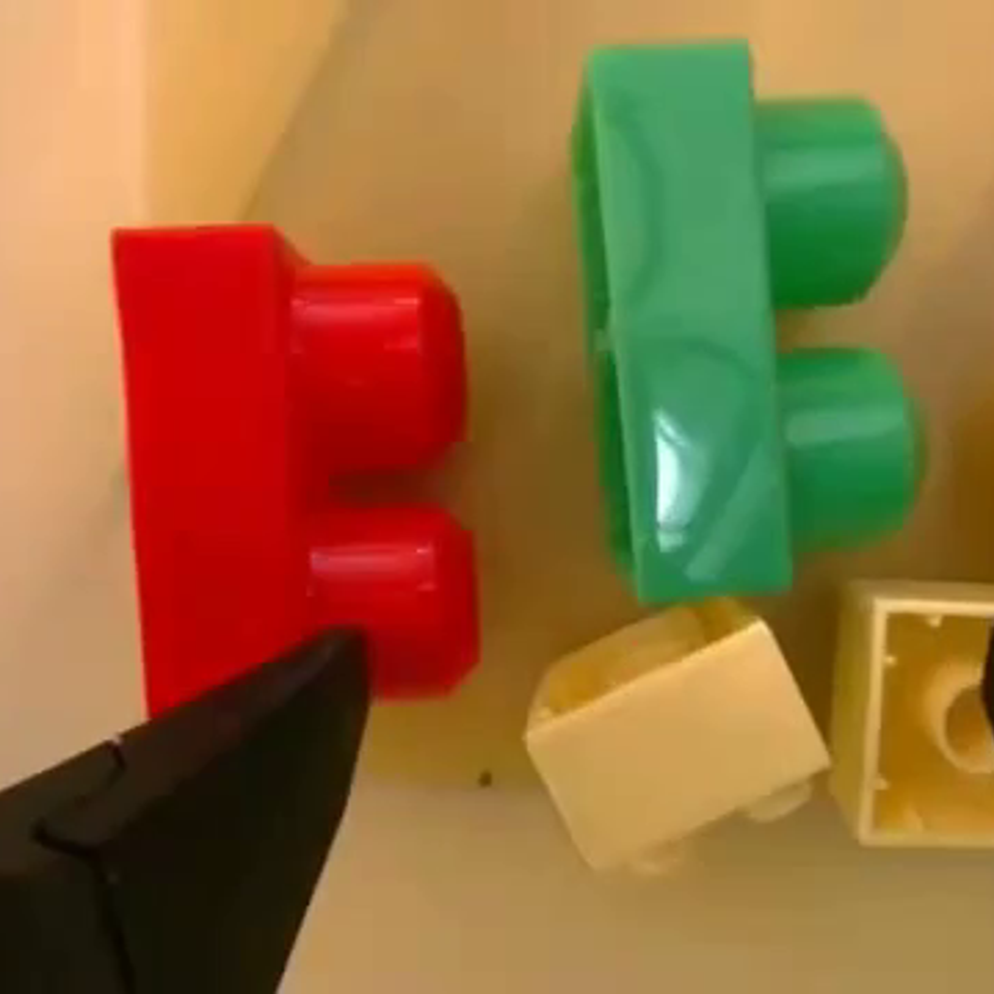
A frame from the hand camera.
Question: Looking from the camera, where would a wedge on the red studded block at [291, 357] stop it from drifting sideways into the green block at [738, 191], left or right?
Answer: right

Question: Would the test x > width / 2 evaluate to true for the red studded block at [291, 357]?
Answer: no

